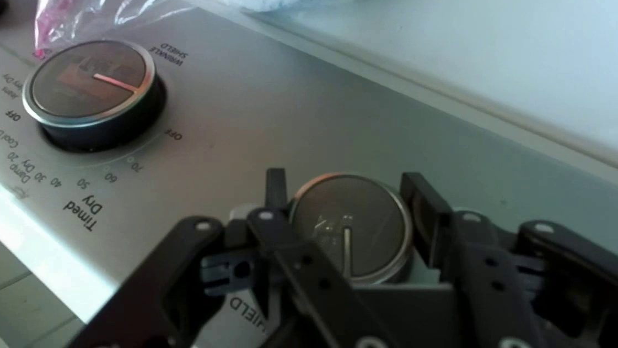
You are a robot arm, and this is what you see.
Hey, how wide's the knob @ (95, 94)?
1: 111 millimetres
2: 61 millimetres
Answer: 2: 61 millimetres
